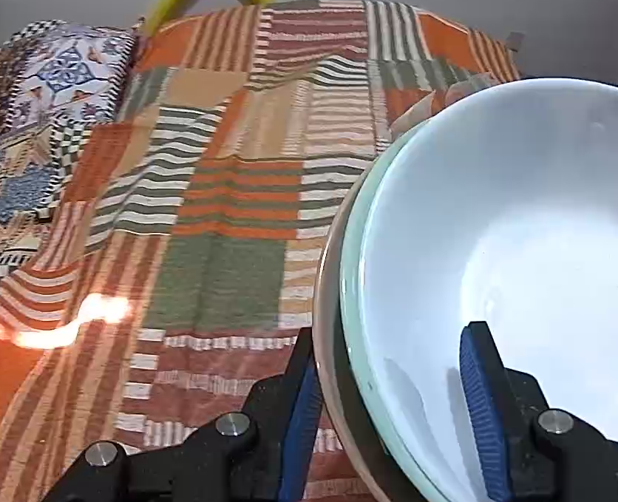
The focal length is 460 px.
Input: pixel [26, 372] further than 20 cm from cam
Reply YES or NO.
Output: YES
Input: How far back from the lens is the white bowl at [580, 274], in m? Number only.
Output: 0.136
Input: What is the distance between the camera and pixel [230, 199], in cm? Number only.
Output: 42.9
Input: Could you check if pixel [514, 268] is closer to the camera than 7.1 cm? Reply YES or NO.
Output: NO
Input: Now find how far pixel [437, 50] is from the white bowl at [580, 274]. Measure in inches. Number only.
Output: 26.8
